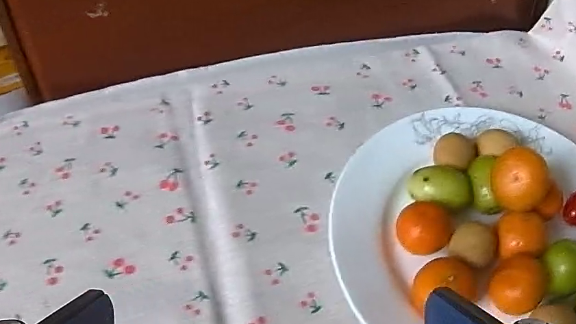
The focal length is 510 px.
Width of the orange at column 424, row 225 greater than 0.06 metres?
no
What's the straight distance from the cloth at column 180, row 194 over to the orange at column 424, row 225 in meters?
roughly 0.146 metres
